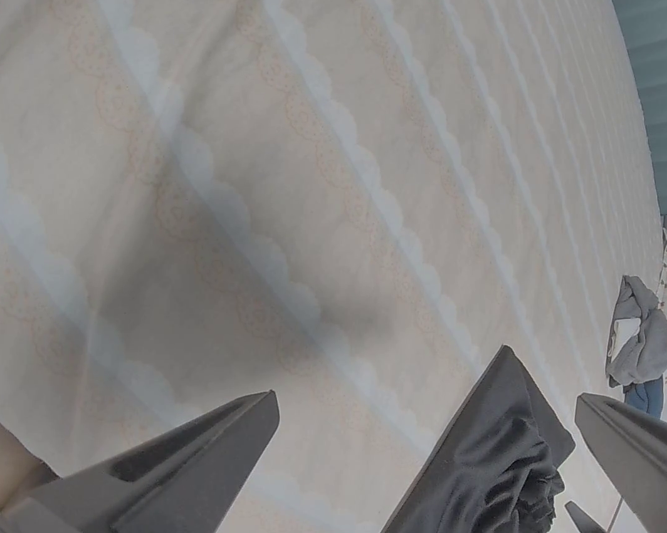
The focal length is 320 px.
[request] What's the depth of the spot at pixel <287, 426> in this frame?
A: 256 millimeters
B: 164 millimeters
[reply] B: 164 millimeters
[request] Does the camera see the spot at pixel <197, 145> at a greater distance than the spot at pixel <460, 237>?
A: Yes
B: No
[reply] B: No
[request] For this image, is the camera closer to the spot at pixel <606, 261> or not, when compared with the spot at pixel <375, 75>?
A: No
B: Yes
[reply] A: No
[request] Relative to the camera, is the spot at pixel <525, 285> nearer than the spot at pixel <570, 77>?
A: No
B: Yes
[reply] B: Yes
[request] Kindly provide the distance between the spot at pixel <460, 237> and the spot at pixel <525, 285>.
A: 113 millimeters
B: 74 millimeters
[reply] A: 113 millimeters
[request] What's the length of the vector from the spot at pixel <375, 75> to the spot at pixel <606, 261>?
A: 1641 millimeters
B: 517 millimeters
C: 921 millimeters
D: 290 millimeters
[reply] B: 517 millimeters
